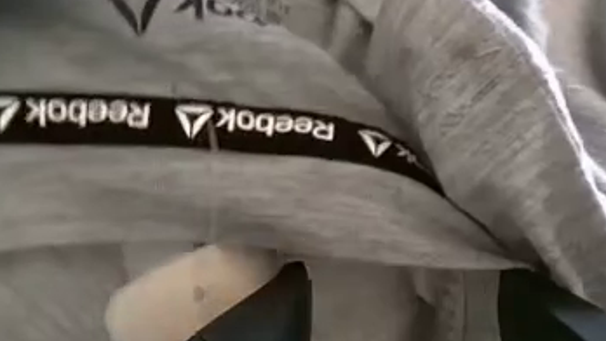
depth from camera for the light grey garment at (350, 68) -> 4.5in
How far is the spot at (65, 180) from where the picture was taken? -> 4.1in
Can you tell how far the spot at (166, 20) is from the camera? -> 4.3in
